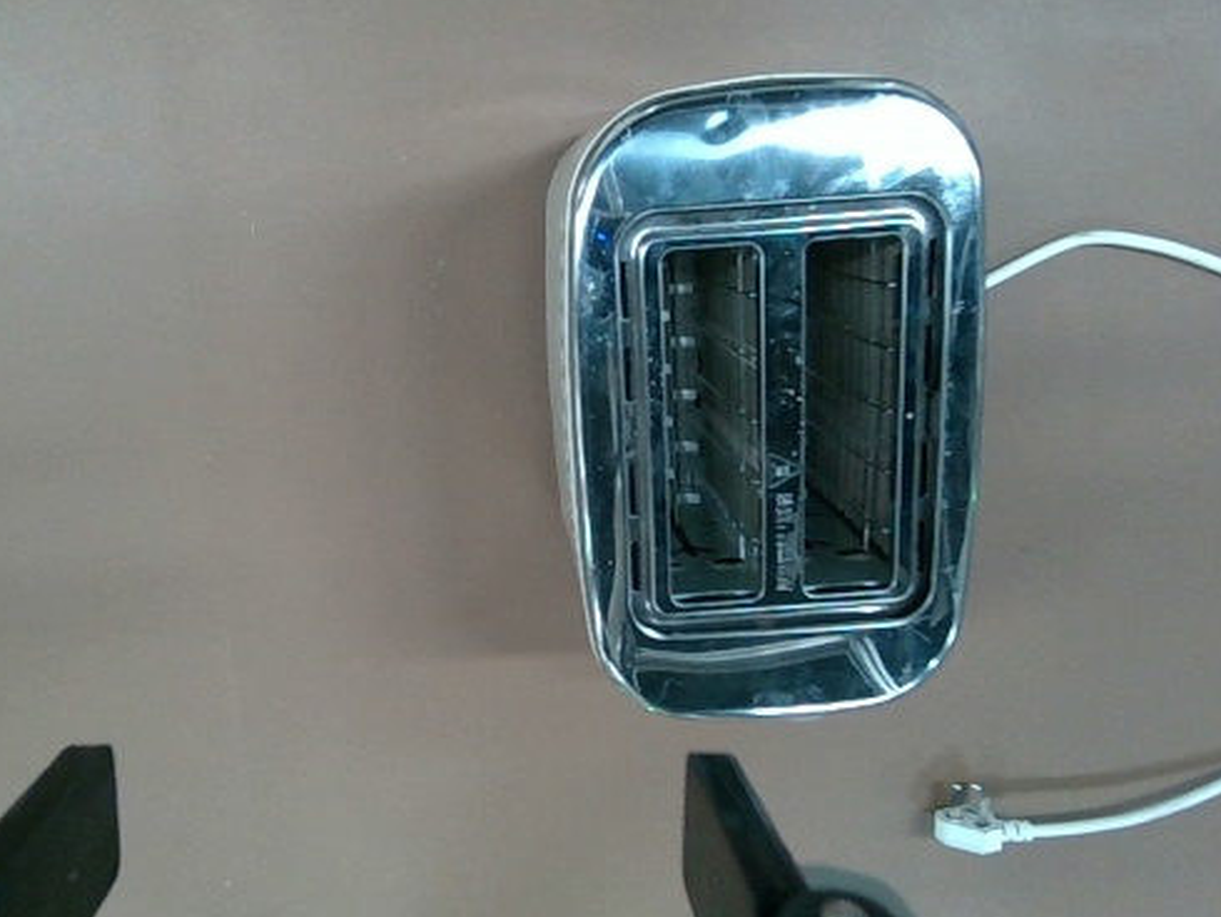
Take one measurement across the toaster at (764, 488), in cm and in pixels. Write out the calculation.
Physical size ≈ 24.6 cm
Edge pixels: (764, 78), (764, 713)
Size in pixels = 713 − 78 = 635 px
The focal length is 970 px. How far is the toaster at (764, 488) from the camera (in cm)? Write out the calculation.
Depth = focal length × physical size / size in pixels = 970 × 24.6 / 635 = 37.6 cm
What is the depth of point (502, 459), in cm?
55.3
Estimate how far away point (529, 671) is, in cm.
58.4
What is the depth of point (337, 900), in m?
0.63
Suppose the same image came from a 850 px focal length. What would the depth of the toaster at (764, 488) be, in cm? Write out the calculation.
Depth = focal length × physical size / size in pixels = 850 × 24.6 / 635 = 32.9 cm
